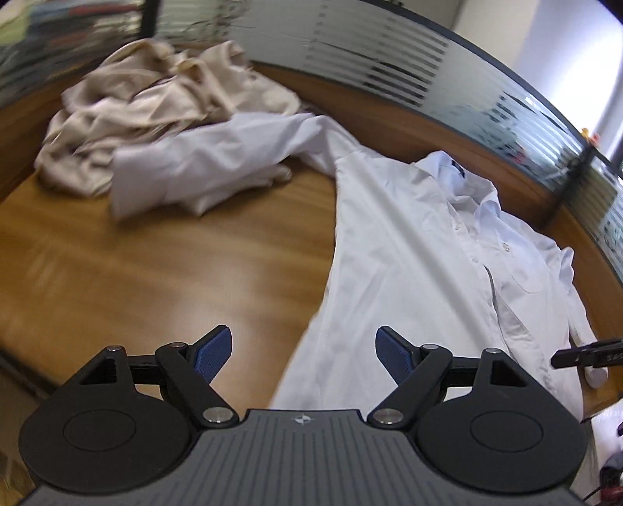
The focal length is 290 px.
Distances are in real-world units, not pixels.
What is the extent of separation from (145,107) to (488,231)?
0.690 m

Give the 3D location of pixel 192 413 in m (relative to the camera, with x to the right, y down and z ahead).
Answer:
(-0.029, 0.038, 0.061)

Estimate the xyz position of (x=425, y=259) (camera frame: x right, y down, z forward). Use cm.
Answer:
(16.8, -0.1, 39.2)

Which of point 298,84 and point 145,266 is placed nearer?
point 145,266

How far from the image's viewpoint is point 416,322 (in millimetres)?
322

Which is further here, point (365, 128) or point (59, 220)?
point (365, 128)

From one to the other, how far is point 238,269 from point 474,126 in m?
0.652

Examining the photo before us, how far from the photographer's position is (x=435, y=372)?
80 mm

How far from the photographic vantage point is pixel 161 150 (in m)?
0.285

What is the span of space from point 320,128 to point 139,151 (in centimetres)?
31.8

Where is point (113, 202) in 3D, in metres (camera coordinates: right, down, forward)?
(-0.223, -0.066, 0.275)

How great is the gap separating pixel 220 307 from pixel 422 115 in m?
0.604

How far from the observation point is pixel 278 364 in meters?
0.247

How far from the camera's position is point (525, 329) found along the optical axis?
0.372m

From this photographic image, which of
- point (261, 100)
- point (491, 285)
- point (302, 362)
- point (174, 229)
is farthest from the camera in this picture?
point (261, 100)

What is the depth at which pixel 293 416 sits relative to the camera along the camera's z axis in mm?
61

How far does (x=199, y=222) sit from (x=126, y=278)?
11.6 centimetres

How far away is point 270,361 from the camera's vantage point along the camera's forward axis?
0.247 meters

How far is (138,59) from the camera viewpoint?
0.371 metres

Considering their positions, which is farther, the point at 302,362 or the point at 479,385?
the point at 302,362

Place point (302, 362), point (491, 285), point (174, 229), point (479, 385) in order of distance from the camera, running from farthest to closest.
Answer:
point (491, 285) > point (174, 229) > point (302, 362) > point (479, 385)

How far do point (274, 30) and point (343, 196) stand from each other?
0.423 m

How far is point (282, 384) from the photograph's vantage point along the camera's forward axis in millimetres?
235
